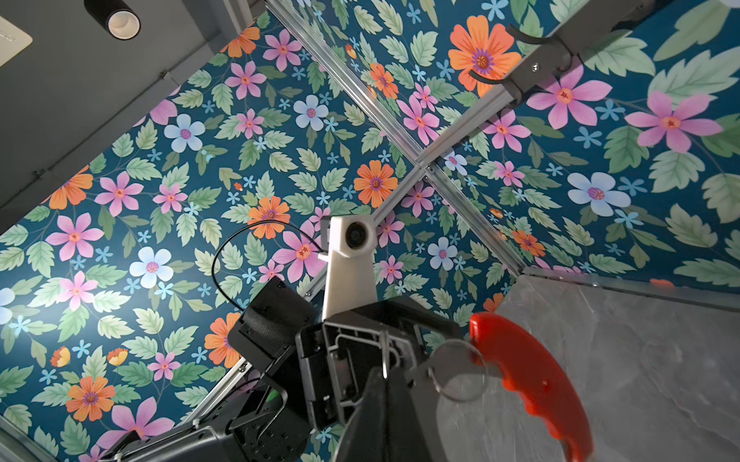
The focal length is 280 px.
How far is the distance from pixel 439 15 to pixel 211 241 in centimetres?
65.2

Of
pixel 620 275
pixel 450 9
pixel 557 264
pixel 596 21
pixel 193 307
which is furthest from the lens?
pixel 193 307

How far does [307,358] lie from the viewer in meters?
0.193

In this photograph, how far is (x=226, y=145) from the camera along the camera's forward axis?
2.288 ft

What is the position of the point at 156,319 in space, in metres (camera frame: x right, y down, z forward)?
(-0.496, 0.193, 0.667)

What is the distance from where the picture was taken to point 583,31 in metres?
0.262

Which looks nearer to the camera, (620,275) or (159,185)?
(620,275)

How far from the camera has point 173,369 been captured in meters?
0.670

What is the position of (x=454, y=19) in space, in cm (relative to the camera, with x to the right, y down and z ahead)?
(12.5, -29.1, 39.6)

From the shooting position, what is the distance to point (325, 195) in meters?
0.730

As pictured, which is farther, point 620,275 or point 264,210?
point 264,210

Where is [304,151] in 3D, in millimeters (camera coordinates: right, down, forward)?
(-170, -196, 724)

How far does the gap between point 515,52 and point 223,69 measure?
0.684 meters

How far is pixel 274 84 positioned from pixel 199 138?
227mm

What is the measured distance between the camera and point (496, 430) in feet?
1.606

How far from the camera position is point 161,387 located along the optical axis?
666 millimetres

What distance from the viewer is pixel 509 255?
75.6 cm

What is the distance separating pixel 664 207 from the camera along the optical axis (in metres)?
0.354

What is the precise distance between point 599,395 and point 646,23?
44.6cm

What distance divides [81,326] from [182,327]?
20.0 cm

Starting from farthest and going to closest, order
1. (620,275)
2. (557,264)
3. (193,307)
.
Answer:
1. (193,307)
2. (557,264)
3. (620,275)

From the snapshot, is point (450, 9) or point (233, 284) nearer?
point (450, 9)

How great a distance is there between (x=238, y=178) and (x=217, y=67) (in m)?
0.271
